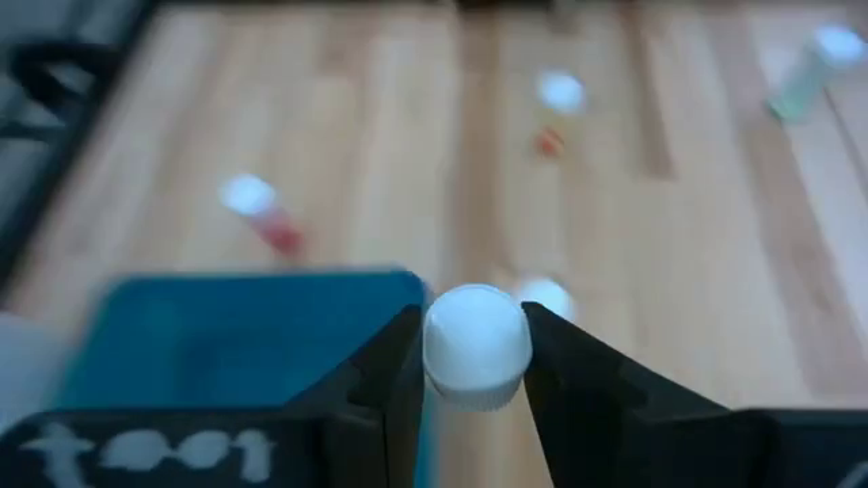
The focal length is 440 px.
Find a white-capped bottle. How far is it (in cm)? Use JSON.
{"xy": [474, 344], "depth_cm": 9.4}
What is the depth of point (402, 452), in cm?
7.4
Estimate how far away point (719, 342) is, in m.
0.271
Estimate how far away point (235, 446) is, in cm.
3.5
